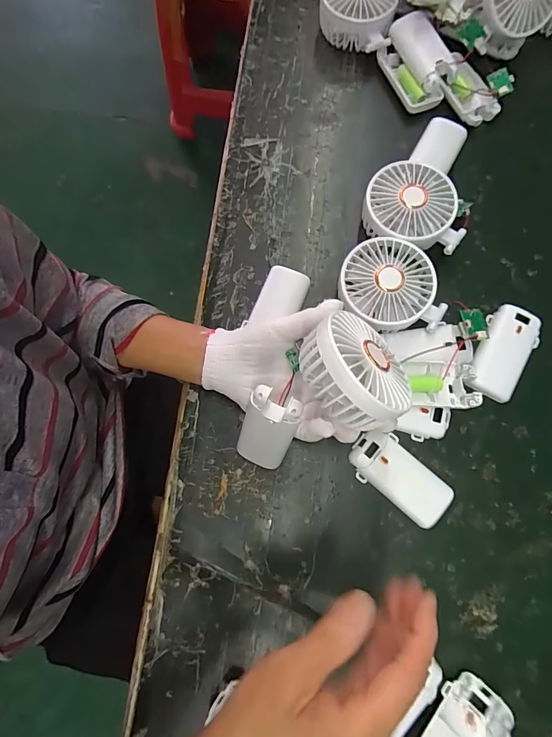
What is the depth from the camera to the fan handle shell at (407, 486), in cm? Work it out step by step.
Edge pixels: (356, 441), (446, 511)
Actual size across the view ≈ 10.3 cm
Size in the image = √((446 - 356)² + (511 - 441)²) = 114 px
Focal length ≈ 380 px
Depth = focal length · actual size / size in the image = 380 · 10.3 / 114 = 34.3 cm
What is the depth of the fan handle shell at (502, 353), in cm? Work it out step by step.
Edge pixels: (524, 309), (482, 394)
Actual size across the view ≈ 9.1 cm
Size in the image = √((524 - 482)² + (394 - 309)²) = 95 px
Depth = focal length · actual size / size in the image = 380 · 9.1 / 95 = 36.4 cm
